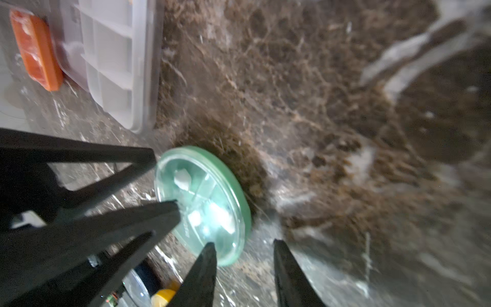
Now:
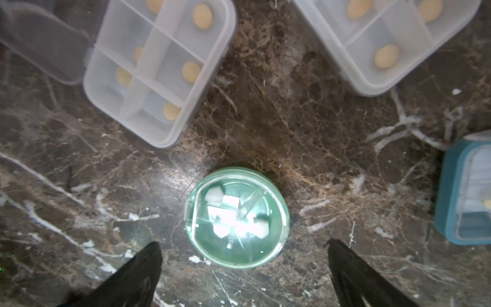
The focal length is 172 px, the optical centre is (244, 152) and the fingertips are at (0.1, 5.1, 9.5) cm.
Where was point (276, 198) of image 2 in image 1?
[219, 183]
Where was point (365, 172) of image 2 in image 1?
[373, 143]
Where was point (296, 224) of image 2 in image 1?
[276, 223]
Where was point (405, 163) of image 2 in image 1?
[480, 113]
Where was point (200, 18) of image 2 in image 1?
out of view
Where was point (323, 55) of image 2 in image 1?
out of view
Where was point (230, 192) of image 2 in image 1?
[194, 176]
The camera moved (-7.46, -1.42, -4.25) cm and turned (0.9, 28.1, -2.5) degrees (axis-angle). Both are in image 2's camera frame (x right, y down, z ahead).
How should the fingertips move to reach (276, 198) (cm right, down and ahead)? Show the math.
Same point in image 1: (219, 183)
Lens distortion: small
Corrected for the turn = (219, 183) rotated by (-0.9, -28.1, 2.5) degrees = (115, 190)
Parallax in x = 115 - 276 = -161 px
Pixels from centre = 115 - 244 = -129 px
Depth = (focal length * move right - pixels from centre * move ahead) / parallax = (172 * (-7.46) - (-129) * (-4.25)) / (-161) = (-1283.12 - 548.25) / (-161) = -1831.37 / (-161) = 11.4 cm
Right of the camera ~ 2.1 cm
Down from the camera ~ 2.8 cm
From the fingertips = (right, down, depth) - fingertips = (2.1, 2.8, 11.4) - (0.1, 5.1, 9.5) = (2.0, -2.3, 1.9) cm
If I closed now, would that point be between the fingertips? no
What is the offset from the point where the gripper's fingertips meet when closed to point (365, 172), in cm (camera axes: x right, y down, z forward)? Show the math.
Same point in image 1: (373, 143)
Lens distortion: small
Corrected for the turn = (373, 143) rotated by (-0.9, -28.1, 2.5) degrees = (271, 150)
Parallax in x = 271 - 365 = -94 px
Pixels from centre = 271 - 244 = 27 px
Depth = (focal length * move right - pixels from centre * move ahead) / parallax = (172 * (-7.46) - 27 * (-4.25)) / (-94) = (-1283.12 - (-114.75)) / (-94) = -1168.37 / (-94) = 12.4 cm
Right of the camera = (x - centre x) * depth / focal length = (365 - 244) * 12.4 / 172 = 8.7 cm
Down from the camera = (y - centre y) * depth / focal length = (172 - 152) * 12.4 / 172 = 1.4 cm
From the fingertips = (right, down, depth) - fingertips = (8.7, 1.4, 12.4) - (0.1, 5.1, 9.5) = (8.6, -3.7, 2.9) cm
If I closed now, would that point be between the fingertips? no
